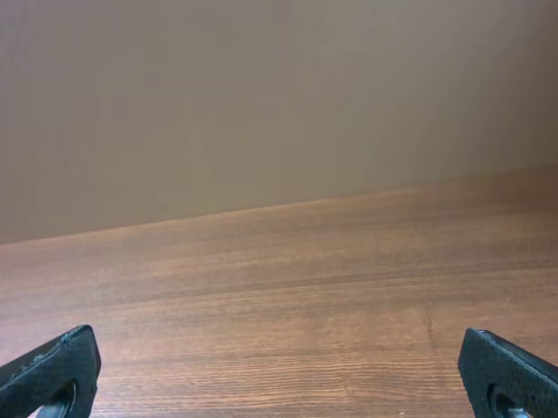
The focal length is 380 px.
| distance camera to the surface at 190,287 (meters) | 0.47 |
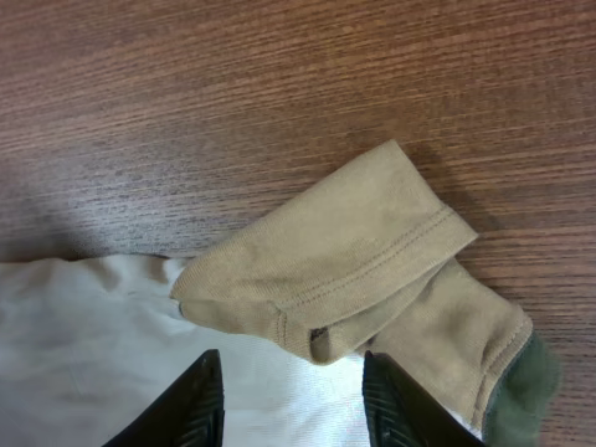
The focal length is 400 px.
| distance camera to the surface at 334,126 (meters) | 0.15 |
